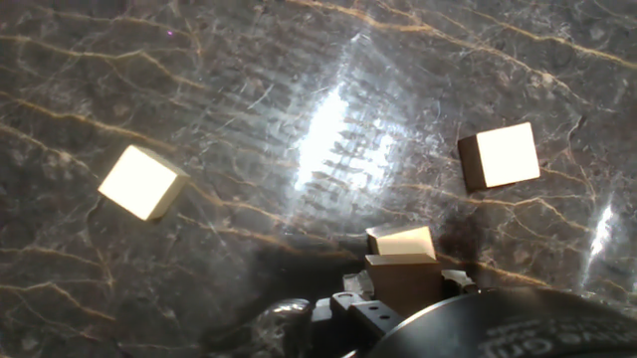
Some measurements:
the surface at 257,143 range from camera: 27.4 centimeters
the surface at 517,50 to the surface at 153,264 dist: 25.7 centimeters
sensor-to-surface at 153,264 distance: 26.9 centimeters
